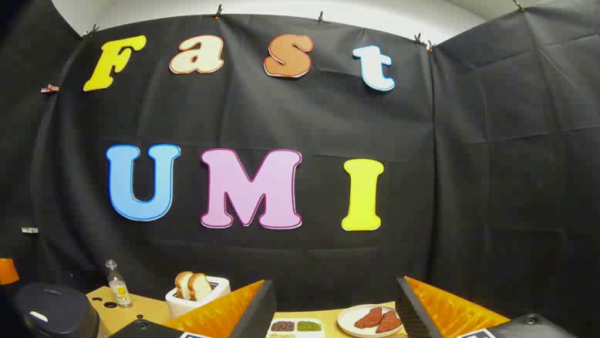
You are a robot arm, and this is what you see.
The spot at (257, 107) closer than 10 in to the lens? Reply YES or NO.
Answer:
NO
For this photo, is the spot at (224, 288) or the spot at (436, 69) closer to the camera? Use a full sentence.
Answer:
Comparing the spot at (224, 288) and the spot at (436, 69), the smaller distance from the camera belongs to the spot at (224, 288).
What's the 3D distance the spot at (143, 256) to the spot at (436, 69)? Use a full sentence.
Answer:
A straight line from the spot at (143, 256) to the spot at (436, 69) would be 68.7 in long.
